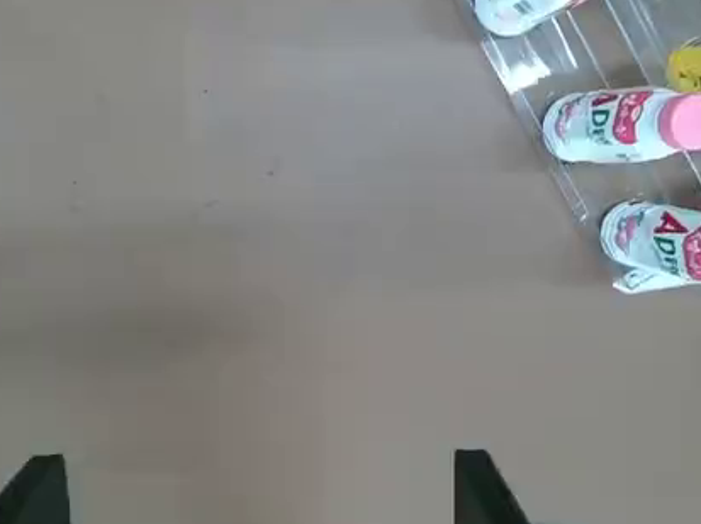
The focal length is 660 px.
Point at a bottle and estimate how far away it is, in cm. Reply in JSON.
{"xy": [637, 122], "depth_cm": 49.0}
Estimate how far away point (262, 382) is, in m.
0.667
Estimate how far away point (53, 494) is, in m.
0.132
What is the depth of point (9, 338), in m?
0.649
